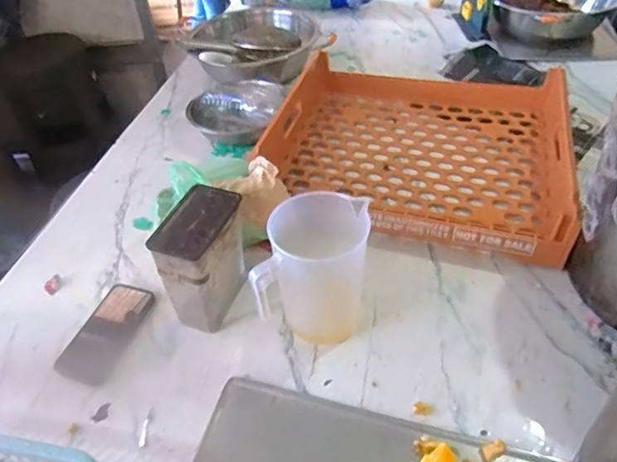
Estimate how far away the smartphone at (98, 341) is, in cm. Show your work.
Edges: (142, 289), (74, 380)
Actual span across the line of sight ≈ 17.8 cm
Apparent span = √((142 - 74)² + (380 - 289)²) = 114 px
Focal length ≈ 500 px
Distance from the camera = focal length · actual span / apparent span = 500 · 17.8 / 114 = 78.1 cm
